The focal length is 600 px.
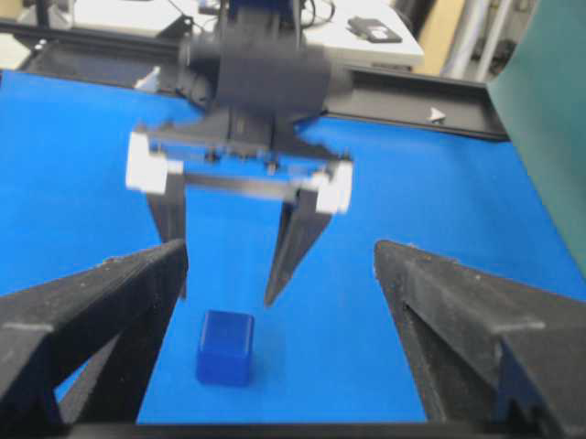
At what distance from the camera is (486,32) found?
2.391m

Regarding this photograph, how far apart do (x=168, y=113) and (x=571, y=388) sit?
26.43 inches

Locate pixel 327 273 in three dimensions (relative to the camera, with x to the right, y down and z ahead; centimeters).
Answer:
(3.5, 4.3, 54.5)

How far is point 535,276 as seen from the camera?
0.593 m

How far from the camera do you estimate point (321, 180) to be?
33.3 cm

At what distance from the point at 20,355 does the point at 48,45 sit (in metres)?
0.816

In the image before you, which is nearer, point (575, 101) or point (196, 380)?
point (196, 380)

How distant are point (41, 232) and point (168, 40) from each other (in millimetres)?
424

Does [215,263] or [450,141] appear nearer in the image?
[215,263]

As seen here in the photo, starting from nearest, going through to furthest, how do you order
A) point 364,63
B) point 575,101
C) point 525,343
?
1. point 525,343
2. point 575,101
3. point 364,63

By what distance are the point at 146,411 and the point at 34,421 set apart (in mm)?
342

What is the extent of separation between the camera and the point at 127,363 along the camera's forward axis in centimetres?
12.5

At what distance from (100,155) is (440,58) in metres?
1.978

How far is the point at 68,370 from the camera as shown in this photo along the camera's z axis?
0.307 feet

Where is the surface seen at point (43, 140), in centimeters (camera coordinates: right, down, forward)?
(-25.6, -9.1, 62.1)

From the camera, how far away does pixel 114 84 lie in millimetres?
735

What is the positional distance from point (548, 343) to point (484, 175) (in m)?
0.668

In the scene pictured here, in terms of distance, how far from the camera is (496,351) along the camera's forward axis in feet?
0.311

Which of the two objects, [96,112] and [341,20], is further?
[341,20]

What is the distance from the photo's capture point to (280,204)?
2.012 ft

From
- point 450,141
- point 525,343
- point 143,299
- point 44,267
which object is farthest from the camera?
point 450,141

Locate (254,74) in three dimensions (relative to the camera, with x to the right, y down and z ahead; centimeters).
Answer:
(-1.7, -7.4, 28.9)

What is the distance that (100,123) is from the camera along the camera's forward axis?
2.174 ft
